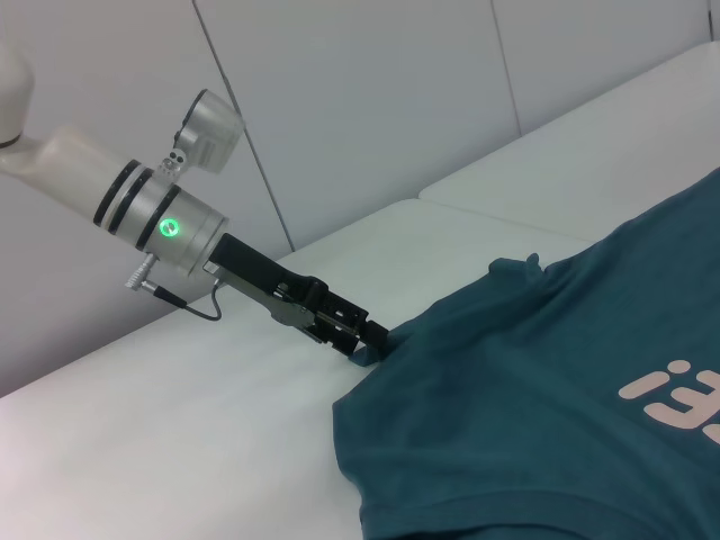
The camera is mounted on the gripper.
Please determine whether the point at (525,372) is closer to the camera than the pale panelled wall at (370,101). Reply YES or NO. YES
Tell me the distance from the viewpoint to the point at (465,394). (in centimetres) The point at (465,394) sits about 48.8 cm away.
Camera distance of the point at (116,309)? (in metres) About 0.813 m.
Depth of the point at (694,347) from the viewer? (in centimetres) Roughly 46.0 cm from the viewpoint.
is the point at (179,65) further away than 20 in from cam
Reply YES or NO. YES
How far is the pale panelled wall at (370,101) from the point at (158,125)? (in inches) It comes to 10.6 in.
